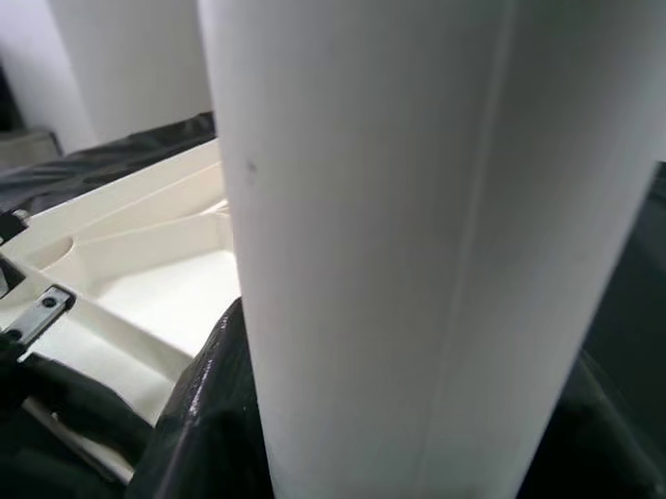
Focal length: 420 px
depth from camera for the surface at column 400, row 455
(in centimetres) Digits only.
5.5
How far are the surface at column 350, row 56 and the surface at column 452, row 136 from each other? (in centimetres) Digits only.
1.3
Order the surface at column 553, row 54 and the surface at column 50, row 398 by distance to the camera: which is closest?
surface at column 553, row 54
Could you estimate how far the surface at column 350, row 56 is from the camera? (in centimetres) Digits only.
4.0
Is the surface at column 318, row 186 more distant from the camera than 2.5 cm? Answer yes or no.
Yes
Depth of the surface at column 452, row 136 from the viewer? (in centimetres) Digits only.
4.2
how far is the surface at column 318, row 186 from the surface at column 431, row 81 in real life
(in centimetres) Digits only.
1.5
